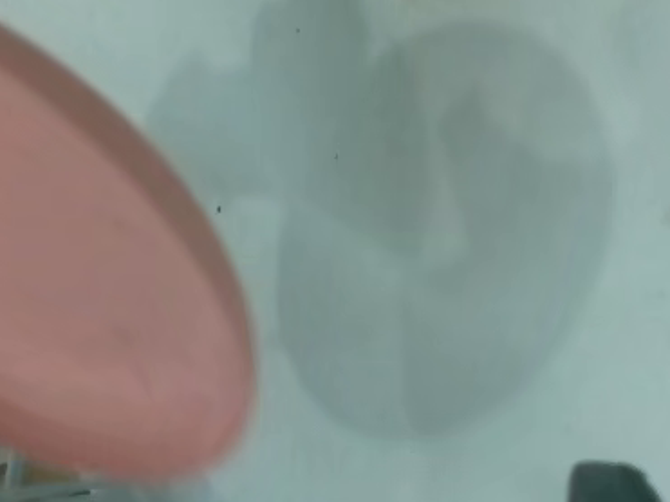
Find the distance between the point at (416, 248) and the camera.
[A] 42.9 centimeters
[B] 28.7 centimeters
[A]
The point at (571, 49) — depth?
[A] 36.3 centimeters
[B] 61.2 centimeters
[A]
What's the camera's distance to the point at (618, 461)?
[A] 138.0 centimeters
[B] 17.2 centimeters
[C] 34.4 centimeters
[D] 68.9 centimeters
[C]
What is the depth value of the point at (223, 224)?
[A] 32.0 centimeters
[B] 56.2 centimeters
[B]
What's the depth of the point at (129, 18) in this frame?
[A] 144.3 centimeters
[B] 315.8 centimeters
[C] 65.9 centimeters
[C]
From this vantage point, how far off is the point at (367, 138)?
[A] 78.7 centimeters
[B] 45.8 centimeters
[B]
